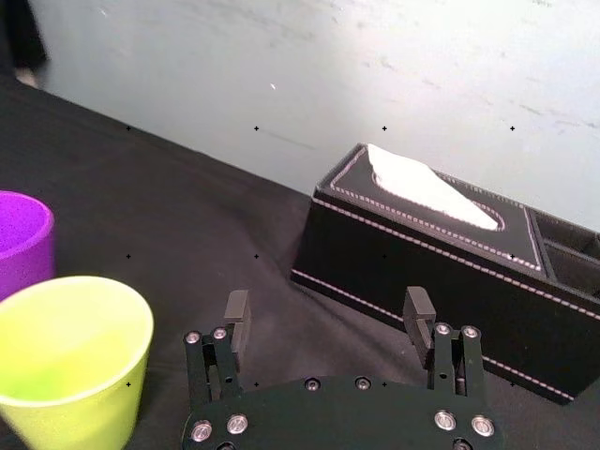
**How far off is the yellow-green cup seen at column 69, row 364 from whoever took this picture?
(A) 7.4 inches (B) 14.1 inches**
A

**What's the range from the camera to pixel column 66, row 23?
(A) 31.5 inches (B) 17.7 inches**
A

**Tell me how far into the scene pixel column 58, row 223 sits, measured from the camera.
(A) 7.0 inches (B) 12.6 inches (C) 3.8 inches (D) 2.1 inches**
B

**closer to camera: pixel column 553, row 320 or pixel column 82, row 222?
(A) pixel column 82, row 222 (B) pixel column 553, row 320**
B

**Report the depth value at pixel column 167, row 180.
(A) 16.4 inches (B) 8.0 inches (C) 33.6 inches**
A

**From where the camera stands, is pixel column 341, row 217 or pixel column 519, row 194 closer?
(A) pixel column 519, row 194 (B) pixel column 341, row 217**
B

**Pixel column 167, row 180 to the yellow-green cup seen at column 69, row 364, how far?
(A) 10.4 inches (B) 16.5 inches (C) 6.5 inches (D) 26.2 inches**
A

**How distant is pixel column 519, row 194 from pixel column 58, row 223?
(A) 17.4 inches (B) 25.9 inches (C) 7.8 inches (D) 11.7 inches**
B

